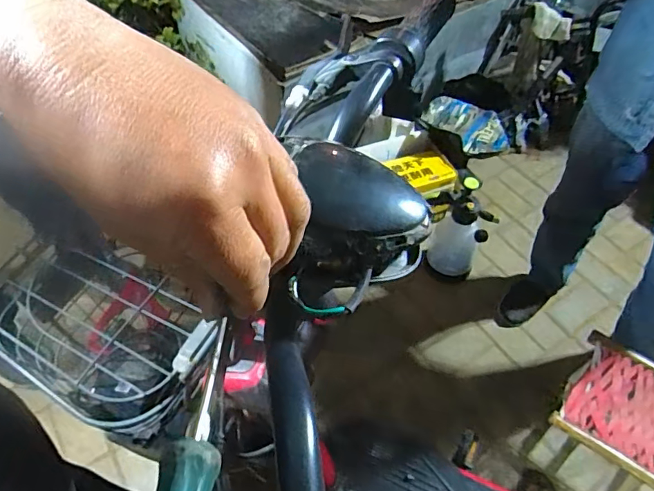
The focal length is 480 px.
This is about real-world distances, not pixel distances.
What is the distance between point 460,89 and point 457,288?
2.687 ft

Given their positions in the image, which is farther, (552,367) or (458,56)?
(458,56)

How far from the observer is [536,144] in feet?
5.847

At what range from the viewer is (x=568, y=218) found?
109.6 cm

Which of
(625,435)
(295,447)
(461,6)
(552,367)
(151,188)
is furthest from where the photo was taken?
(461,6)

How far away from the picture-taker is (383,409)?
4.072ft

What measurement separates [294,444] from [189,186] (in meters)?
0.149

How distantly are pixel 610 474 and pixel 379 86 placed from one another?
1.103 metres

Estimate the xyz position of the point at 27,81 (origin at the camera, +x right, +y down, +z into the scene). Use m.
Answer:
(-0.097, -0.053, 0.158)

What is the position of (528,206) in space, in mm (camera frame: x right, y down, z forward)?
(660, -128, 1587)

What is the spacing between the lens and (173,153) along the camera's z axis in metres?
0.156

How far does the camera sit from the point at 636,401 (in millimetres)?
962

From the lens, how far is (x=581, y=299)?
1382 mm

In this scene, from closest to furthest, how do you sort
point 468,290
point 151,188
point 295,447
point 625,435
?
1. point 151,188
2. point 295,447
3. point 625,435
4. point 468,290

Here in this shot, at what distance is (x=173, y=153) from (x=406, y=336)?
4.036ft

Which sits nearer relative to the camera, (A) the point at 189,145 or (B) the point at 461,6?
(A) the point at 189,145

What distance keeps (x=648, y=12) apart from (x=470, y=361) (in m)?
0.872

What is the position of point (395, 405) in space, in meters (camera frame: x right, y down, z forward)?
(0.176, 0.410, 1.244)

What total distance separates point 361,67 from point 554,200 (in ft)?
2.819

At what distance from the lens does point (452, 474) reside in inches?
32.36

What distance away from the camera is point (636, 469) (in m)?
0.877

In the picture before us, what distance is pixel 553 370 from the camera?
1262 millimetres

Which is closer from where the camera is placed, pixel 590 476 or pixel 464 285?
pixel 590 476
